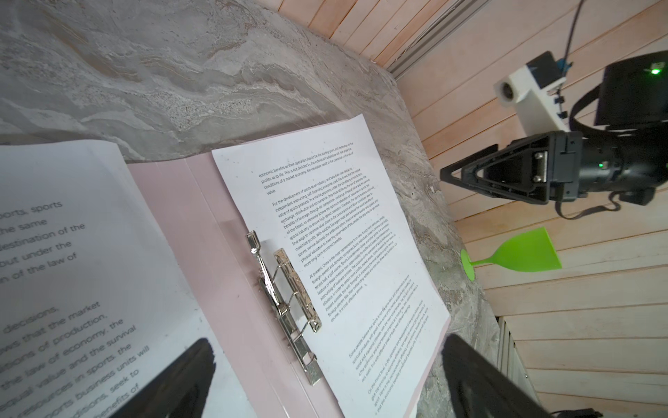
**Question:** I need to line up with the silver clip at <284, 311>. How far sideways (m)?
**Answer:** My estimate is 0.03 m left.

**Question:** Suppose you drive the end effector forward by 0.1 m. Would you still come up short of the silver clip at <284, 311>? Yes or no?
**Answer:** No

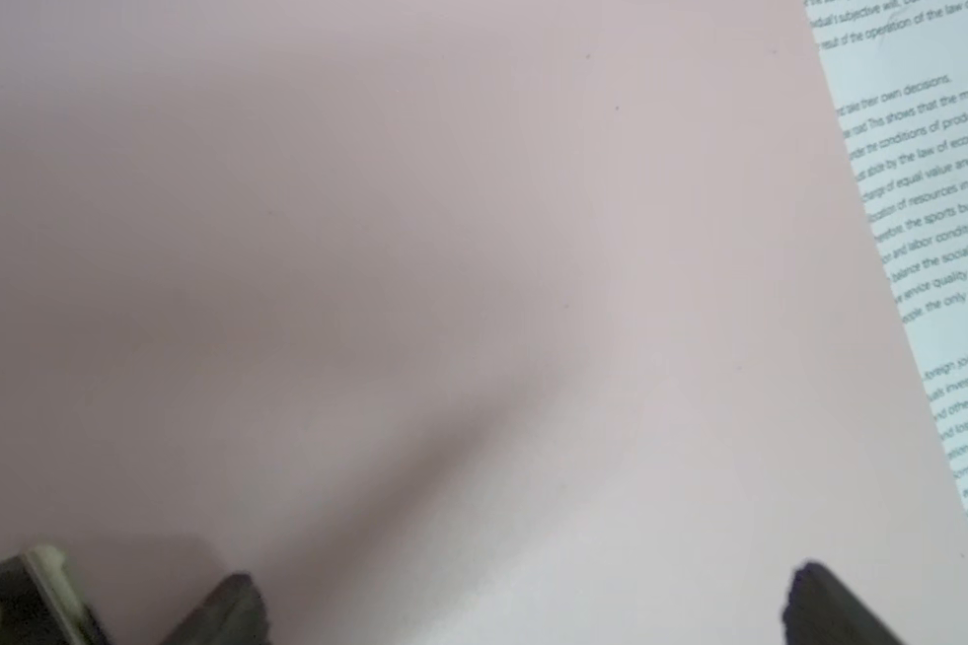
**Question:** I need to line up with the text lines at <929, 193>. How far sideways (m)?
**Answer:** My estimate is 0.14 m right.

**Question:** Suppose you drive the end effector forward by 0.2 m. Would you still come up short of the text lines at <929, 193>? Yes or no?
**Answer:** No

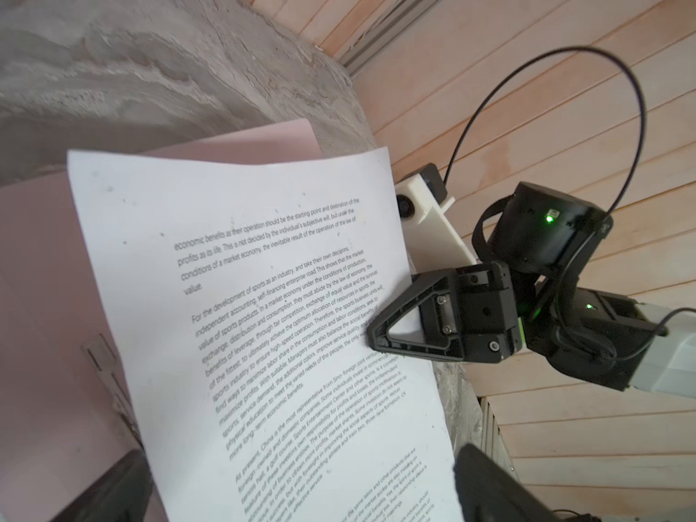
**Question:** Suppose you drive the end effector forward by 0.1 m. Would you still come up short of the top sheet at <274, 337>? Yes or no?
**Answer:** No

